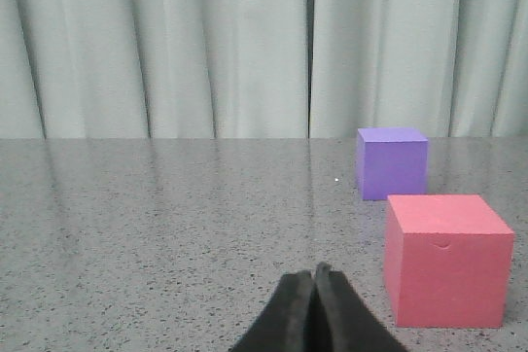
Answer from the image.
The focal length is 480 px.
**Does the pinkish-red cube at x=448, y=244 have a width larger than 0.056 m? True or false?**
True

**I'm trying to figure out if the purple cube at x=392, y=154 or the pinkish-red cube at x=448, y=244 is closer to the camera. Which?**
The pinkish-red cube

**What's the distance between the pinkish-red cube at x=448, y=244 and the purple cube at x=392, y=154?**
0.20 m

